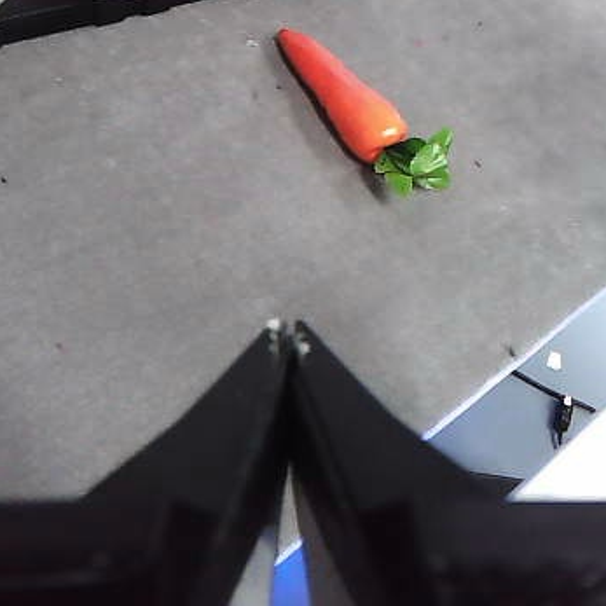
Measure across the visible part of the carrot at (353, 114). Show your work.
Real size: about 13.5 cm
Edge pixels: (299, 78), (450, 179)
Size in pixels = sqrt((450 - 299)^2 + (179 - 78)^2) = 182 px
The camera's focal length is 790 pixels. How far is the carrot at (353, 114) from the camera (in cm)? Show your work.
Distance = focal length * real size / size in pixels = 790 * 13.5 / 182 = 58.6 cm
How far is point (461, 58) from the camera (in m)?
0.697
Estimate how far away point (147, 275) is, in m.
0.455
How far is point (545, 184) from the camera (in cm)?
63.0
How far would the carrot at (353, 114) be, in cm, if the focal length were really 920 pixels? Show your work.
Distance = focal length * real size / size in pixels = 920 * 13.5 / 182 = 68.2 cm
